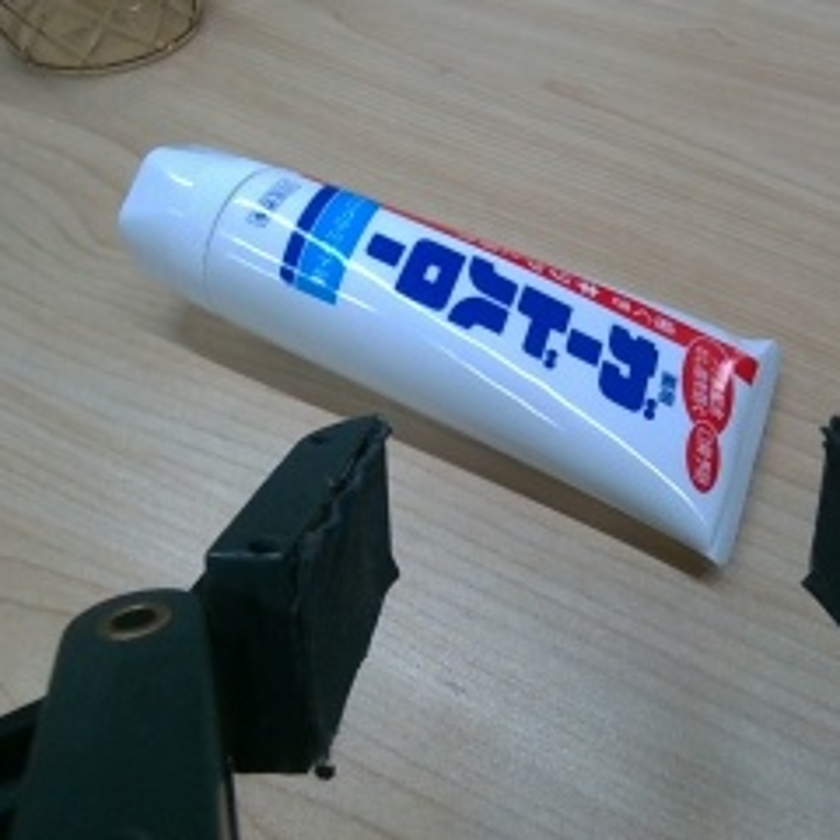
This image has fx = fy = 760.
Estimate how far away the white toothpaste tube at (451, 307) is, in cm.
17.2
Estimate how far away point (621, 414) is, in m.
0.159
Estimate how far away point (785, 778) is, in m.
0.138
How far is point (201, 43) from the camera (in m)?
0.275
